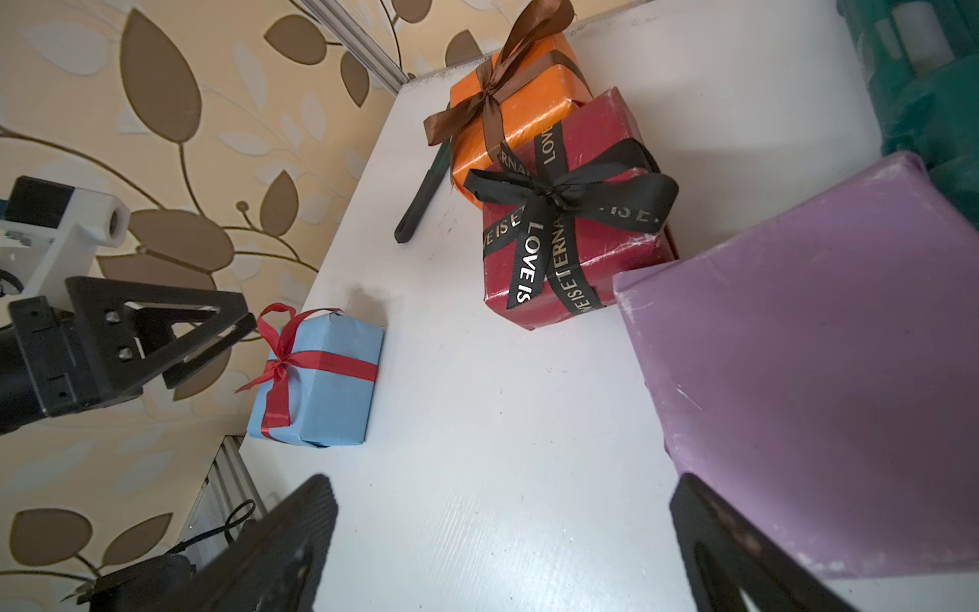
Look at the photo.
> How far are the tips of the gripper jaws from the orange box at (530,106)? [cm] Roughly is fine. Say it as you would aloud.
thirty centimetres
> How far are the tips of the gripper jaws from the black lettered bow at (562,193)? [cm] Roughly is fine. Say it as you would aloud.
twenty centimetres
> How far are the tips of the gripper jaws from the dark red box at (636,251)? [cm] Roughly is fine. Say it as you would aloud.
sixteen centimetres
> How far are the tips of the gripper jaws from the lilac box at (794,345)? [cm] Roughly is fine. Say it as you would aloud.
fourteen centimetres
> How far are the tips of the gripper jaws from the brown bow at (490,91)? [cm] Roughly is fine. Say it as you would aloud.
thirty-five centimetres
